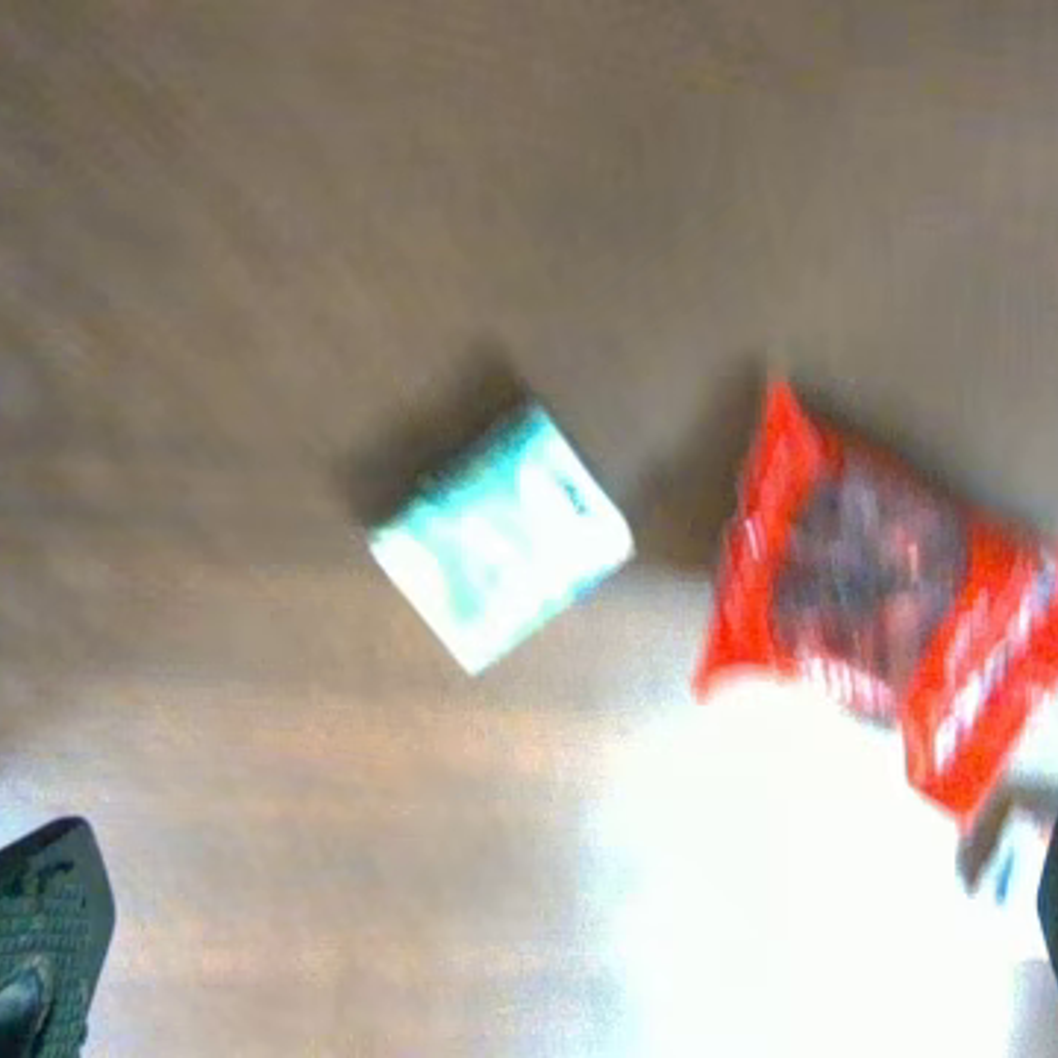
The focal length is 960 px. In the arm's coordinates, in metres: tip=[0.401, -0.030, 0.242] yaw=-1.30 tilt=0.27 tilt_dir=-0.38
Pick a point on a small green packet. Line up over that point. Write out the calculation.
Small green packet: pixel (504, 542)
Spot straight below the gripper: (463, 468)
Gap right in the image ≈ 0.013 m
Gap up in the image ≈ -0.024 m
Image right, in the arm's axes = (cos(yaw), sin(yaw)) = (cos(-1.30), sin(-1.30)) = (0.267, -0.964)
Image up, in the arm's axes = (-sin(yaw), cos(yaw)) = (0.964, 0.267)
Move = gap right · image right + gap up · image up = 0.013 · (0.267, -0.964) + (-0.024) · (0.964, 0.267) = (-0.020, -0.019) m
Target = tip + move = (0.401, -0.030) + (-0.020, -0.019) = (0.381, -0.049) m
Length of the move = √((-0.020)² + (-0.019)²) = 0.028 m
Lined up already (within 0.02 m)? 0.028 ≥ 0.02, so no
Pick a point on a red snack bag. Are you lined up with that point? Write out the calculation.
Red snack bag: pixel (894, 601)
Spot straight below the gripper: (463, 468)
Gap right in the image ≈ 0.152 m
Gap up in the image ≈ -0.050 m
Image right, in the arm's axes = (cos(yaw), sin(yaw)) = (cos(-1.30), sin(-1.30)) = (0.267, -0.964)
Image up, in the arm's axes = (-sin(yaw), cos(yaw)) = (0.964, 0.267)
Move = gap right · image right + gap up · image up = 0.152 · (0.267, -0.964) + (-0.050) · (0.964, 0.267) = (-0.008, -0.160) m
Target = tip + move = (0.401, -0.030) + (-0.008, -0.160) = (0.393, -0.190) m
Length of the move = √((-0.008)² + (-0.160)²) = 0.160 m
Lined up (within 0.02 m)? 0.160 ≥ 0.02, so no
